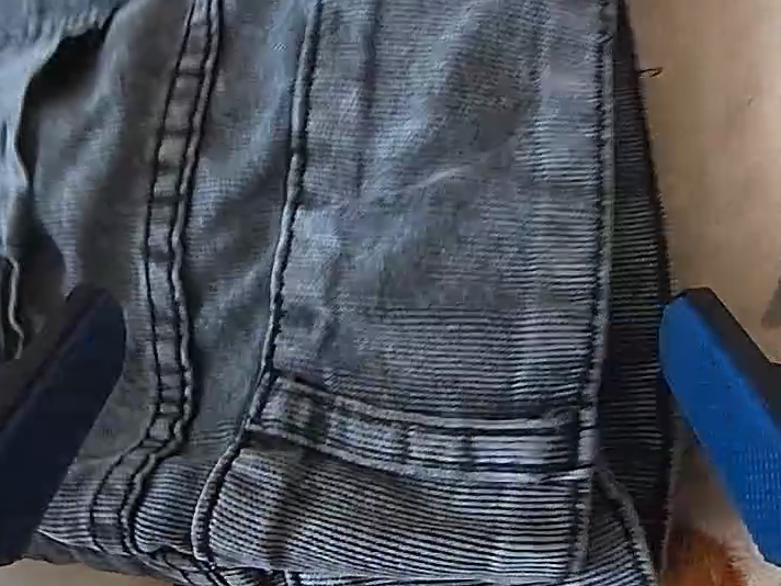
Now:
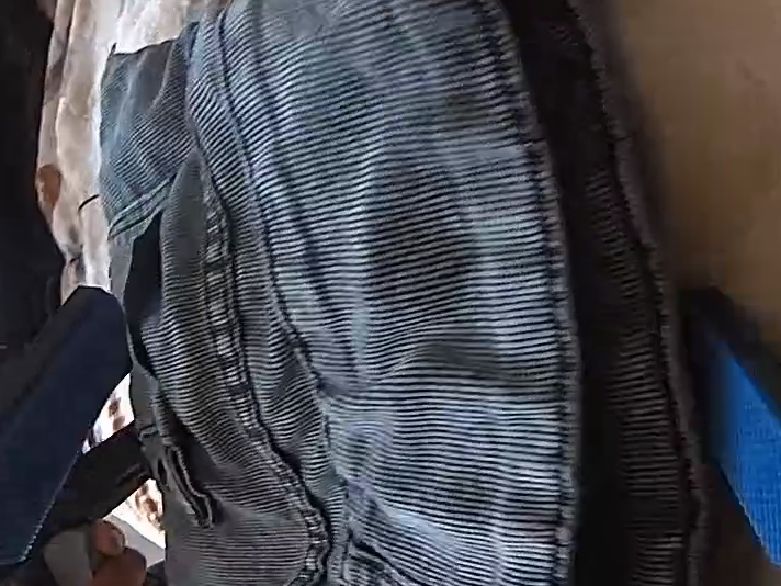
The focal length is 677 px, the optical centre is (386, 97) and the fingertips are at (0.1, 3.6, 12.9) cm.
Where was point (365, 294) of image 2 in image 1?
[426, 107]
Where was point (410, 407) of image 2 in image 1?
[433, 221]
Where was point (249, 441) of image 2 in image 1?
[142, 264]
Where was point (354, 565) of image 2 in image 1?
[290, 399]
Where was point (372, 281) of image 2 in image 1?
[439, 98]
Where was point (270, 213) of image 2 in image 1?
[327, 25]
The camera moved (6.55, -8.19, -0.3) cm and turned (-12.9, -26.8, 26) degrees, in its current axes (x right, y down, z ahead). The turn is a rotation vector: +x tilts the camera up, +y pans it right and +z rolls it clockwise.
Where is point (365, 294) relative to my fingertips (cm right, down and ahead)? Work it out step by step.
In image 1: (426, 107)
Lens distortion: small
Corrected for the turn = (426, 107) rotated by (12.9, 26.8, -26) degrees = (736, -159)
Shift in y = -159 - 294 = -453 px
Pixels from centre = -159 - 97 = -256 px
Depth = (focal length * move down - pixels from centre * move ahead) / shift = (677 * (-8.19) - (-256) * (-0.3)) / (-453) = (-5544.63 - 76.8) / (-453) = -5621.43 / (-453) = 12.4 cm
Right of the camera = (x - centre x) * depth / focal length = (365 - 386) * 12.4 / 677 = -0.4 cm
Down from the camera = (y - centre y) * depth / focal length = (294 - 97) * 12.4 / 677 = 3.6 cm
From the fingertips = (right, down, depth) - fingertips = (-0.4, 3.6, 12.4) - (0.1, 3.6, 12.9) = (-0.5, 0.0, -0.5) cm
Is that point where the fingertips would close? yes
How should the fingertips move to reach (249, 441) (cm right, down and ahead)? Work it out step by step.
In image 1: (142, 264)
Lens distortion: too large to triangulate
Depth by eye: about 15.4 cm
Right of the camera: about -3.5 cm
Down from the camera: about 8.8 cm
From the fingertips = (right, down, depth) - fingertips = (-3.5, 8.8, 15.4) - (0.1, 3.6, 12.9) = (-3.6, 5.2, 2.5) cm
Is that point where the fingertips would close? no
